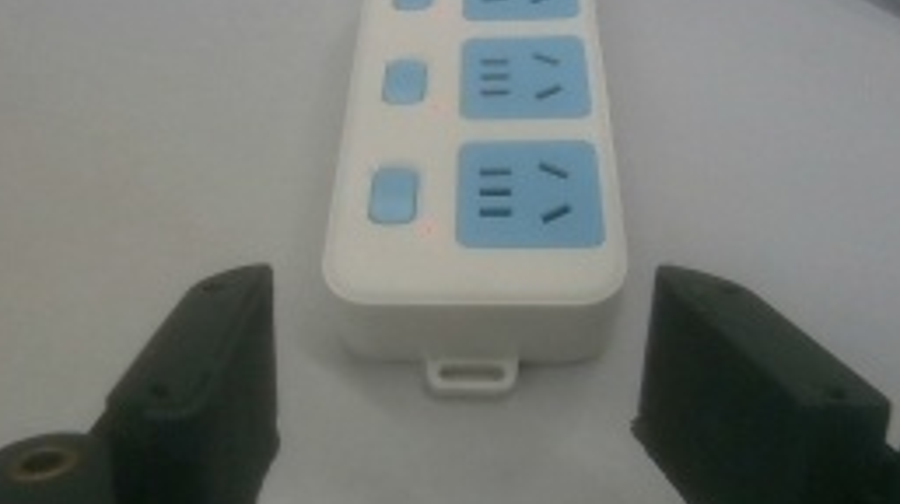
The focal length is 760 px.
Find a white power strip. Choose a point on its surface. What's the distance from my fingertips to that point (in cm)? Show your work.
Where the fingertips would meet: pixel (454, 313), depth ≈ 11.2 cm
White power strip: pixel (474, 250), depth ≈ 17.7 cm
Ahead = object depth − fingertip depth = 17.7 − 11.2 = 6.5 cm
Right of the fingertips ≈ 1.0 cm
Down from the fingertips ≈ -1.1 cm
Straight-line distance = √(ahead² + right² + down²) = √(6.5² + 1.0² + (-1.1)²) = 6.7 cm
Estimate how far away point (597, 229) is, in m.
0.18
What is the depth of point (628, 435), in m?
0.18
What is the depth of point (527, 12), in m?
0.23
